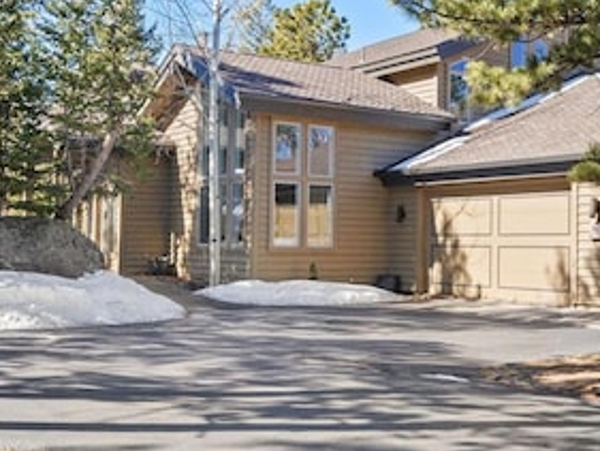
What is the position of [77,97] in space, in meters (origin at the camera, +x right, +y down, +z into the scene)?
(-4.34, -2.59, 17.51)

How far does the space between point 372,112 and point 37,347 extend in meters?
10.2

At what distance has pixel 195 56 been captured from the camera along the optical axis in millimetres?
18680

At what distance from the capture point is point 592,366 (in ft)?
27.6

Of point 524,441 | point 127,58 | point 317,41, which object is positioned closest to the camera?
point 524,441

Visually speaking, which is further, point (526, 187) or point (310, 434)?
point (526, 187)

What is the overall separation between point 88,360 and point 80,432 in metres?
3.28

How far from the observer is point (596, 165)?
7.36 metres

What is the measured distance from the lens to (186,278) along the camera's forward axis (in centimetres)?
1993

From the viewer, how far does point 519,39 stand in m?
7.51

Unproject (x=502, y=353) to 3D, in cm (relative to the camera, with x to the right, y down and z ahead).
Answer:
(240, 152, 966)

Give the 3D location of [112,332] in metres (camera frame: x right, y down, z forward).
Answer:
(-2.35, 1.36, 11.33)

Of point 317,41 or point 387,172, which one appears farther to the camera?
point 317,41

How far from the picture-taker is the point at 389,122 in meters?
18.6

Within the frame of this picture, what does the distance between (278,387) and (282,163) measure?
1070cm

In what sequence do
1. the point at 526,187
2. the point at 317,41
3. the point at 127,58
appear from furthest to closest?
the point at 317,41 → the point at 127,58 → the point at 526,187

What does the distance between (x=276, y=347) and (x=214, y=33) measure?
31.0 feet

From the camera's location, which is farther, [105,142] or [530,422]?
[105,142]

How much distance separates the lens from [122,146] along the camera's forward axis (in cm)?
1896

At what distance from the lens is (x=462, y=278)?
16.9 meters

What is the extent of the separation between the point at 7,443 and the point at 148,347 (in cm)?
454

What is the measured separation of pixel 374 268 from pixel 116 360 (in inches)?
408

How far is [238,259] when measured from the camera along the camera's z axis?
18095 mm
